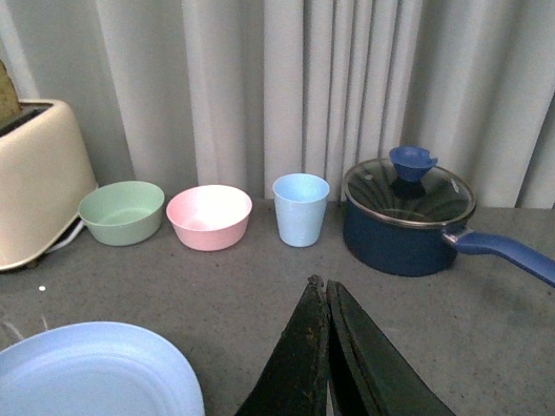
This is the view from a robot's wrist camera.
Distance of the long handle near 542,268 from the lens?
It's 40.5 centimeters away.
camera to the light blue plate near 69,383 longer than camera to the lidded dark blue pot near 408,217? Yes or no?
No
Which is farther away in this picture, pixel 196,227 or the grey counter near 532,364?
Pixel 196,227 is more distant.
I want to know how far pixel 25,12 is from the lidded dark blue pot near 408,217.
Around 56.5 centimeters, point to point.
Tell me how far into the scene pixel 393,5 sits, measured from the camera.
I'd say 50.7 centimeters.
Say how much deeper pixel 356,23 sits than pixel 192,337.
It's 7.5 centimeters farther away.
